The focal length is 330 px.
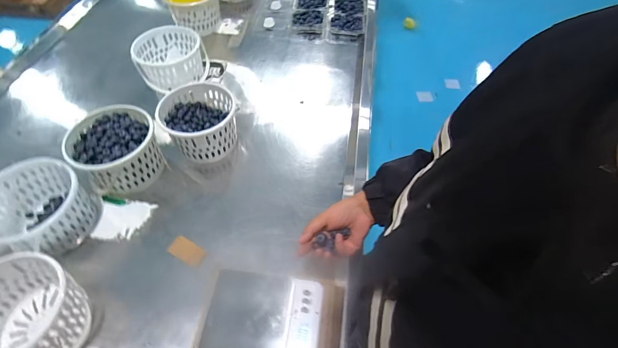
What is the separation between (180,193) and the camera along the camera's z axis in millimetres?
756

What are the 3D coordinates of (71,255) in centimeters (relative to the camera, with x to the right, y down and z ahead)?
(-49.3, 16.8, 67.9)

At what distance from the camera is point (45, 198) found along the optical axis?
2.399ft

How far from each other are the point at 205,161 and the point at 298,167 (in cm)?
23.2

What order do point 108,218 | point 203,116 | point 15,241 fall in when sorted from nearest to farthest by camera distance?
point 15,241, point 108,218, point 203,116

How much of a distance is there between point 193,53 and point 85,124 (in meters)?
0.332

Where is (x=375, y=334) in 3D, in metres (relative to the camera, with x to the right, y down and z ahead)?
(0.054, 0.131, 0.266)

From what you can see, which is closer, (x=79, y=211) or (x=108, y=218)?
(x=79, y=211)

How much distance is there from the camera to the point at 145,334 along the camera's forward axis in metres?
0.586

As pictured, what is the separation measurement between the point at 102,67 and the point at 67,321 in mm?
961

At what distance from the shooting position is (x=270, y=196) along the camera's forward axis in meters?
0.785

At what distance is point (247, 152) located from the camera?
2.982 ft

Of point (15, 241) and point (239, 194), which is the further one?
point (239, 194)

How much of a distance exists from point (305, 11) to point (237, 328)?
1088 millimetres

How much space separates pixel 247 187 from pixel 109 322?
379 millimetres

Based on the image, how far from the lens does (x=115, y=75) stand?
118.5cm

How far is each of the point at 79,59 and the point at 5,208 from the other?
0.680 metres

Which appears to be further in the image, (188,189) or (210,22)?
(210,22)

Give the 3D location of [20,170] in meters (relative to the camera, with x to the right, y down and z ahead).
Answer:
(-0.591, -0.006, 0.671)

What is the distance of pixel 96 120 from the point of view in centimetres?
74.8

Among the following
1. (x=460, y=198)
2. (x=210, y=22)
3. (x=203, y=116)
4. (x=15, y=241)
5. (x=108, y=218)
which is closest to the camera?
(x=460, y=198)

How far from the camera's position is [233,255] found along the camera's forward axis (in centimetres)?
65.7

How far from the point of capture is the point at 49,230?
0.603 metres
